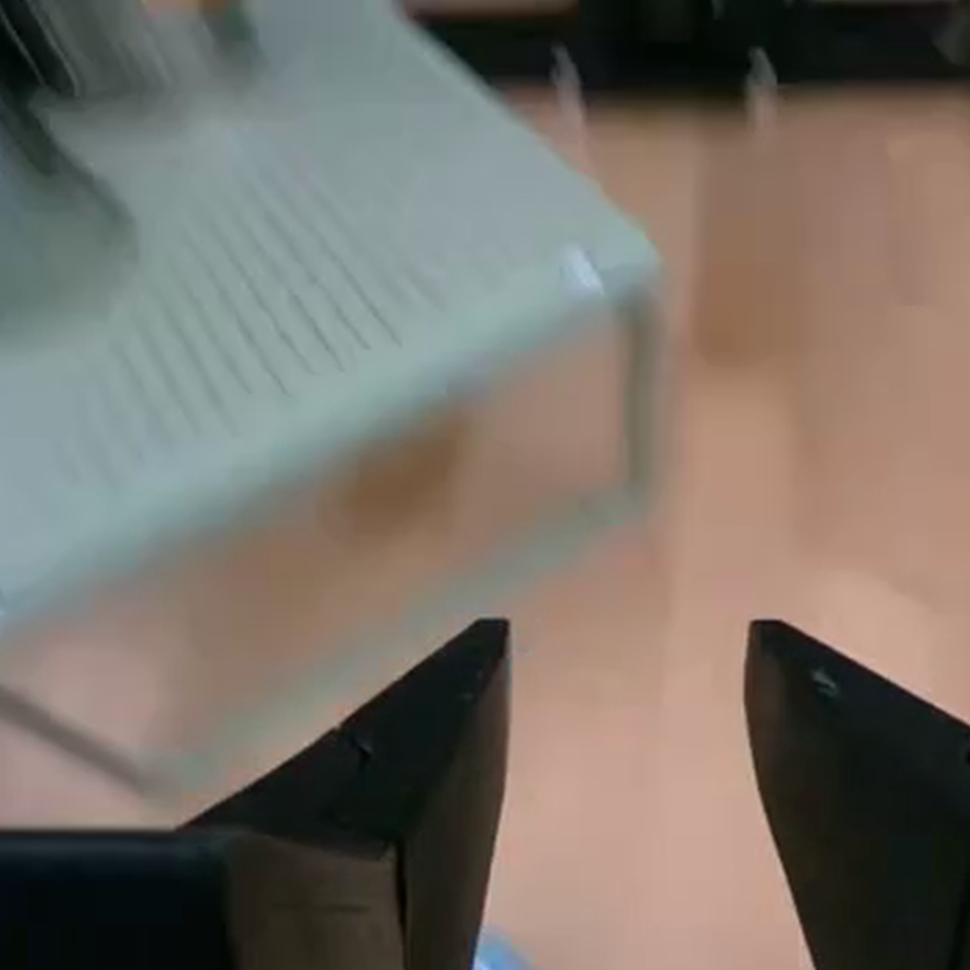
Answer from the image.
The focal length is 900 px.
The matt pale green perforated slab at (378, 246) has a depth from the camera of 0.259 meters.
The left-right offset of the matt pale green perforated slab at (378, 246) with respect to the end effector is 0.058 meters to the left.
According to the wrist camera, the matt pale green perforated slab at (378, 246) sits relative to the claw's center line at 0.037 meters up.
